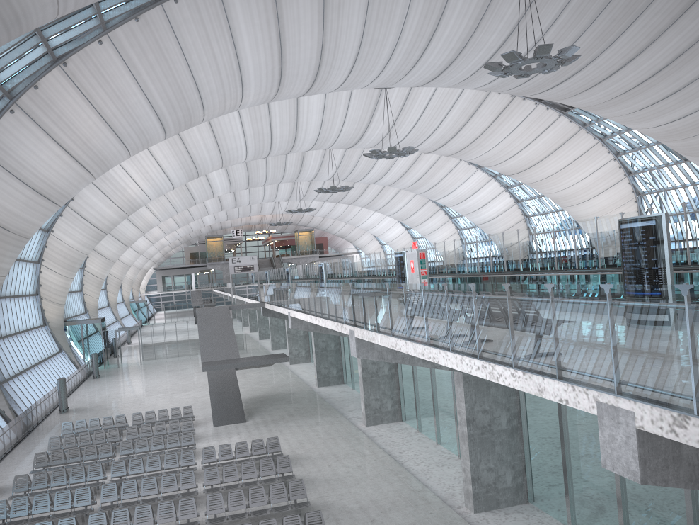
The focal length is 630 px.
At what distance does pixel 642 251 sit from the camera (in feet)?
33.9

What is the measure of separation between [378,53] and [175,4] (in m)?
10.8

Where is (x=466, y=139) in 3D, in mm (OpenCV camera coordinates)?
(9851, -10294, 52766)

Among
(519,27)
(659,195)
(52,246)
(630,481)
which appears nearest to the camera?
(630,481)

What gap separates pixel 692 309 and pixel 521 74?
24.4 meters

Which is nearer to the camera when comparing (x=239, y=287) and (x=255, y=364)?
(x=255, y=364)

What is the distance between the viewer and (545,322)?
23.0 ft

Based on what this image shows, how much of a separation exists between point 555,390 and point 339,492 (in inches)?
495

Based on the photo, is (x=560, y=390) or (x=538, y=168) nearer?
(x=560, y=390)

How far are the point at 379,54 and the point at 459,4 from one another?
456 cm

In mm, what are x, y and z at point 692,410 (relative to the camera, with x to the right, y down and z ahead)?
(2750, 1187, 5018)

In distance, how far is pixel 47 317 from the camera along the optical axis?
45285 millimetres

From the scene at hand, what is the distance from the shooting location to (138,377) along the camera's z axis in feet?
146

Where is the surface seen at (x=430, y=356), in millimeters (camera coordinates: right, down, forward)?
(1363, 1584, 10545)

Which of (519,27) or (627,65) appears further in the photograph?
(627,65)

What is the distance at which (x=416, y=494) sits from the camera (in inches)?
686

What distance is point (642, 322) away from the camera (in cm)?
550

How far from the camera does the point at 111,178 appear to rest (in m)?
43.3

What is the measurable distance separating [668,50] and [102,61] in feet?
93.1

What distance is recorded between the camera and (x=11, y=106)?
2412cm

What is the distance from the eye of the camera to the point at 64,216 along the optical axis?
141ft

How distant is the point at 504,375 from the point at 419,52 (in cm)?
2714

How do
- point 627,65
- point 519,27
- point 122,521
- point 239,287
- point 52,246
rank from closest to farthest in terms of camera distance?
point 122,521 < point 519,27 < point 627,65 < point 52,246 < point 239,287
